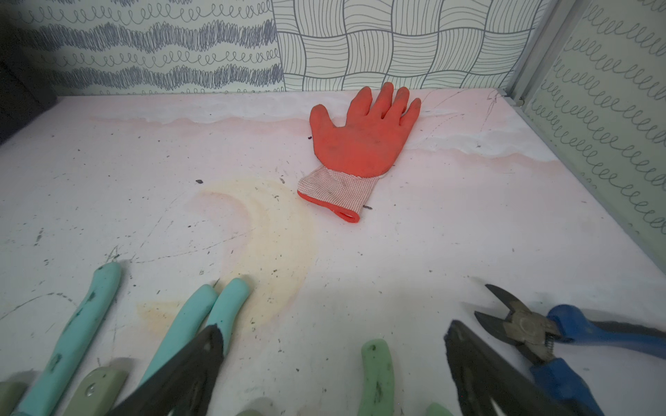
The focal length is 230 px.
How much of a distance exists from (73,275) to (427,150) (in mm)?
351

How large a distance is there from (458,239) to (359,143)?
0.129m

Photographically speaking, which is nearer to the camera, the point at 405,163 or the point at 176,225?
the point at 176,225

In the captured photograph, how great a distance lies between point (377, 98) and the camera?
32.1cm

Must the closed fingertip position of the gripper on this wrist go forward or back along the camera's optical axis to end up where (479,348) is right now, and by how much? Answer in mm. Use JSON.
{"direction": "back", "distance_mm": 19}

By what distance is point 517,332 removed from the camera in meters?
0.139

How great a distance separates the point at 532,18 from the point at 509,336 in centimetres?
42.4

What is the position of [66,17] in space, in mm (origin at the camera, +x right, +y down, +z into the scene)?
(-383, -254, 338)

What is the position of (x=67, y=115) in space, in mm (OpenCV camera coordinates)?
(-387, -121, 343)

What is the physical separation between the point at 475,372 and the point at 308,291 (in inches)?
4.65

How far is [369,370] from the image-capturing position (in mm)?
137

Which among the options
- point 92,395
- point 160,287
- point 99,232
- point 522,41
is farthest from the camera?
point 522,41

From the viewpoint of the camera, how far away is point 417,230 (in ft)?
0.677

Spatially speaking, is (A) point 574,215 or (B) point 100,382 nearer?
(B) point 100,382

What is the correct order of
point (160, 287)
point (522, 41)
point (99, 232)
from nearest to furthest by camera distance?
point (160, 287) → point (99, 232) → point (522, 41)

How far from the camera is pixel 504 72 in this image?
0.389 meters

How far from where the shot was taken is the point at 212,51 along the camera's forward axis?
368 millimetres

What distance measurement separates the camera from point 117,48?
365 millimetres

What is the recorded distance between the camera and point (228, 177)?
255mm

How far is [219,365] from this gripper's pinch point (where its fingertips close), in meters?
0.047

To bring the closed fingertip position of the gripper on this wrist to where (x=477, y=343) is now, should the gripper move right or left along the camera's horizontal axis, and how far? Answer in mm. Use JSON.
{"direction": "right", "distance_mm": 49}

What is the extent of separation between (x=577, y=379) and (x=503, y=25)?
0.417 m

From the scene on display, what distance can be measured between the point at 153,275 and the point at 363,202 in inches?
7.23

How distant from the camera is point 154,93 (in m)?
0.416

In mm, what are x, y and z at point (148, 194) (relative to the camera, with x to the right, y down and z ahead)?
(-188, -9, 241)

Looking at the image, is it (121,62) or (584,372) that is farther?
(121,62)

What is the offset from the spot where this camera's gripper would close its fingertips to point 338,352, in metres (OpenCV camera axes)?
(0.005, 0.038, 0.056)
